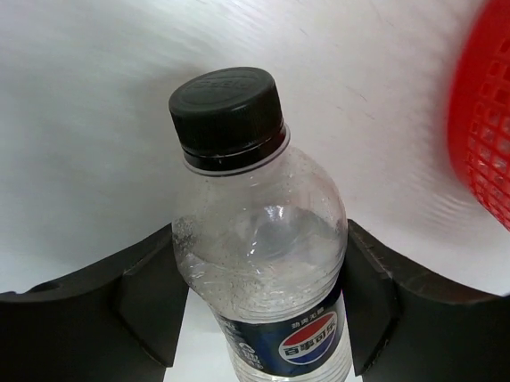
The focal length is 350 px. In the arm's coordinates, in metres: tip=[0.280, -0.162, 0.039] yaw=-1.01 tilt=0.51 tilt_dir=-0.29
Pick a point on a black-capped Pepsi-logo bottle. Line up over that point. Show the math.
Black-capped Pepsi-logo bottle: pixel (260, 224)
Spot straight below the gripper: (266, 225)
Error right in the image: about -0.014 m
Error up in the image: about 0.032 m
Image right, in the arm's axes = (cos(yaw), sin(yaw)) = (cos(-1.01), sin(-1.01)) = (0.532, -0.847)
Image up, in the arm's axes = (-sin(yaw), cos(yaw)) = (0.847, 0.532)
Move = error right * image right + error up * image up = -0.014 * (0.532, -0.847) + 0.032 * (0.847, 0.532) = (0.020, 0.029) m
Goal = tip + move = (0.280, -0.162) + (0.020, 0.029) = (0.300, -0.133) m
Distance to move = sqrt(0.020^2 + 0.029^2) = 0.035 m
Lined up to begin with (within 0.02 m)? 0.035 >= 0.02, so no
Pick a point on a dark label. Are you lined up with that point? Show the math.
Dark label: pixel (290, 347)
Spot straight below the gripper: (266, 225)
Error right in the image: about -0.008 m (measured parallel to the ground, though from here the point appears right of the landing spot)
Error up in the image: about -0.017 m
Image right, in the arm's axes = (cos(yaw), sin(yaw)) = (cos(-1.01), sin(-1.01)) = (0.532, -0.847)
Image up, in the arm's axes = (-sin(yaw), cos(yaw)) = (0.847, 0.532)
Move = error right * image right + error up * image up = -0.008 * (0.532, -0.847) + (-0.017) * (0.847, 0.532) = (-0.019, -0.002) m
Goal = tip + move = (0.280, -0.162) + (-0.019, -0.002) = (0.261, -0.164) m
Distance to move = sqrt((-0.019)^2 + (-0.002)^2) = 0.019 m
Lined up (within 0.02 m)? 0.019 < 0.02, so yes
